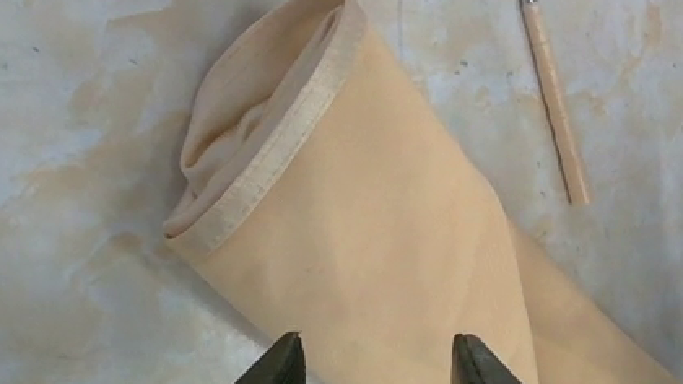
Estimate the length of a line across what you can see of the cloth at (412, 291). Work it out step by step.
True size ~ 7.8 cm
Opposite edges: (316, 374), (504, 214)
Apparent size = sqrt((504 - 316)**2 + (374 - 214)**2) = 247 px
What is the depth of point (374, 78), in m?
0.18
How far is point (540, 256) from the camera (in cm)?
25.7
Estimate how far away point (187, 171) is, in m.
0.18
